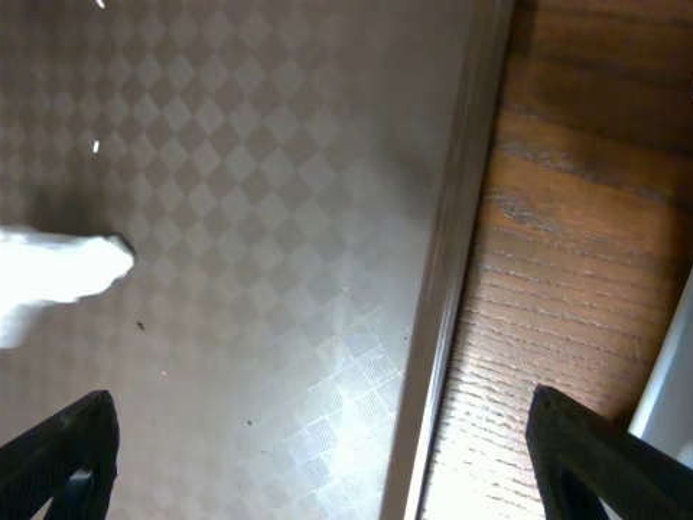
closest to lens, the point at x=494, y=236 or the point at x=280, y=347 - the point at x=494, y=236
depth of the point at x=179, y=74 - 0.20 meters
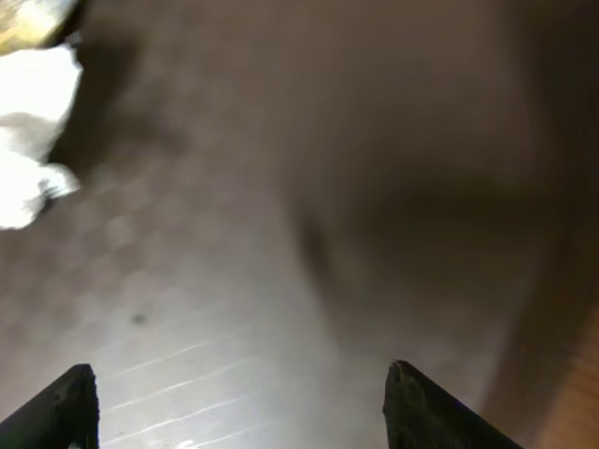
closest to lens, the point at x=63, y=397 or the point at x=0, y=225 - the point at x=63, y=397
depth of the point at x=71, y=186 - 0.19 meters
